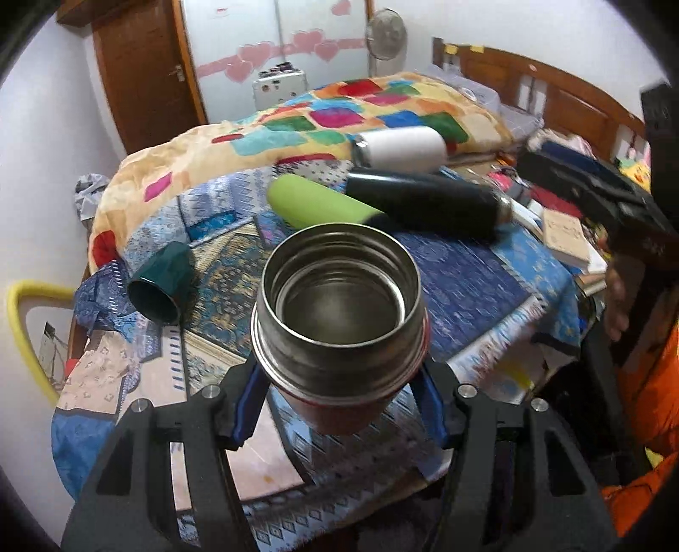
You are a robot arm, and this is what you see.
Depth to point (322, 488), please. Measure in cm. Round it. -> 15
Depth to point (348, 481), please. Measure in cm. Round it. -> 16
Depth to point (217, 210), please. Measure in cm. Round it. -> 48
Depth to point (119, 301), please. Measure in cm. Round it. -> 46
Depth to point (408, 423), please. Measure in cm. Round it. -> 17
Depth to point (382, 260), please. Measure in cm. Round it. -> 11
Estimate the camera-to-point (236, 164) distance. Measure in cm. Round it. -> 51
